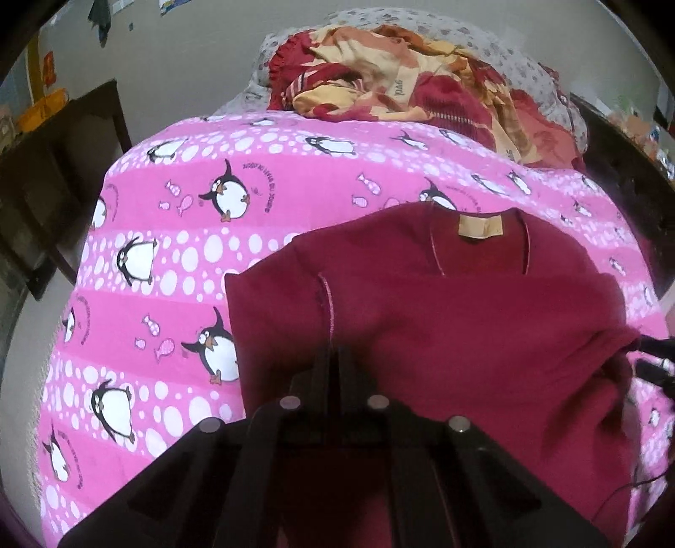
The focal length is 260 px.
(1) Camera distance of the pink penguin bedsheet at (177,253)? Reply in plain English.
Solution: The pink penguin bedsheet at (177,253) lies at roughly 204 millimetres from the camera.
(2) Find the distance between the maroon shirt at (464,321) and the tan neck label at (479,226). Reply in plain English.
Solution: The real-world distance between the maroon shirt at (464,321) and the tan neck label at (479,226) is approximately 90 millimetres.
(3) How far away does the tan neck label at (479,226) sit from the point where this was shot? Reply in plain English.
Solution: Along the camera's viewing axis, the tan neck label at (479,226) is 201 millimetres out.
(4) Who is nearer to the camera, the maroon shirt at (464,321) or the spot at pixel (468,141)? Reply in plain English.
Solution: Weighing the maroon shirt at (464,321) against the spot at pixel (468,141) for camera distance, the nearer is the maroon shirt at (464,321).
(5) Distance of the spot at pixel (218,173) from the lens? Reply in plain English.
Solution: Measured from the camera, the spot at pixel (218,173) is 211 millimetres away.
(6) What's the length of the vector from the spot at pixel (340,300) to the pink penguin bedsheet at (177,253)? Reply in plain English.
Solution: Straight-line distance, the spot at pixel (340,300) to the pink penguin bedsheet at (177,253): 155 millimetres.
